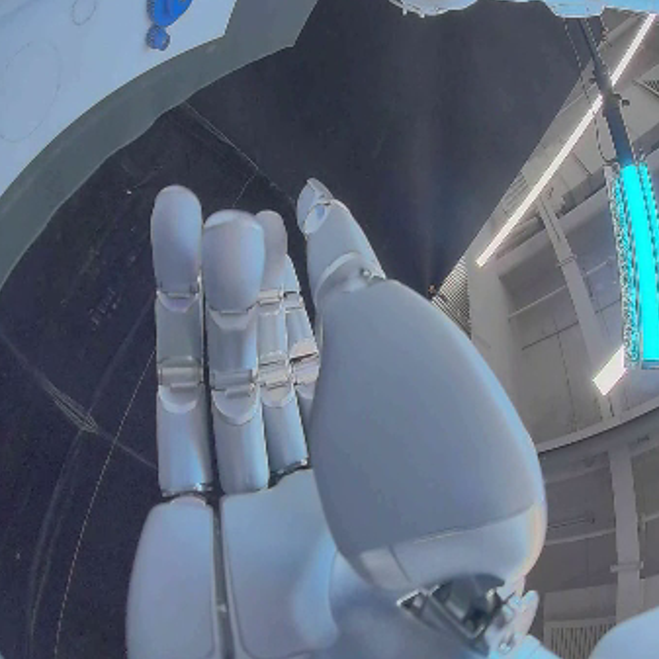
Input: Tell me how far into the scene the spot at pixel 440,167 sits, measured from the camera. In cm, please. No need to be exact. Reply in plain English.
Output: The distance between the camera and the spot at pixel 440,167 comes out to 105 cm.
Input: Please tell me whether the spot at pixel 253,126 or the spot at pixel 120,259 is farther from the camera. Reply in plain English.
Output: Of the spot at pixel 253,126 and the spot at pixel 120,259, the camera is farther from the spot at pixel 253,126.
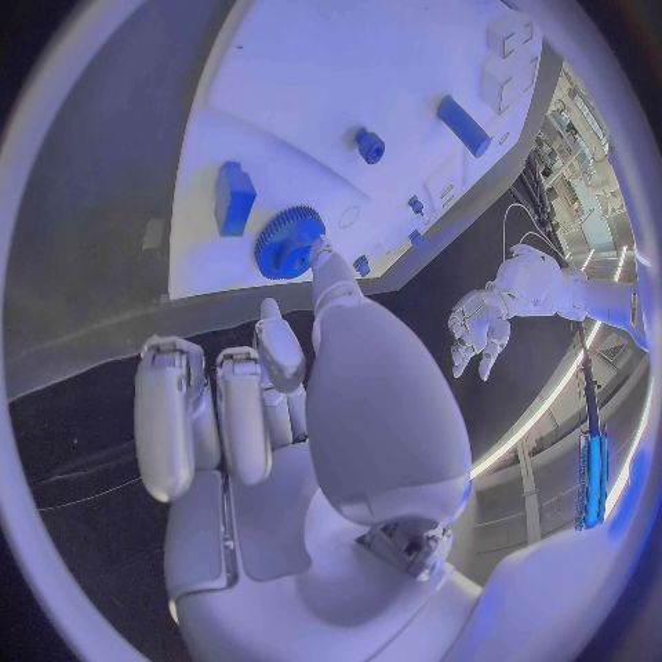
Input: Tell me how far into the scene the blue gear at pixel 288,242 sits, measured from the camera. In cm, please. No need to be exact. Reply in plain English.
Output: The distance between the camera and the blue gear at pixel 288,242 comes out to 13 cm.
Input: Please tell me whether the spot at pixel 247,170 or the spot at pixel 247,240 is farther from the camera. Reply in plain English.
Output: Of the spot at pixel 247,170 and the spot at pixel 247,240, the camera is farther from the spot at pixel 247,240.
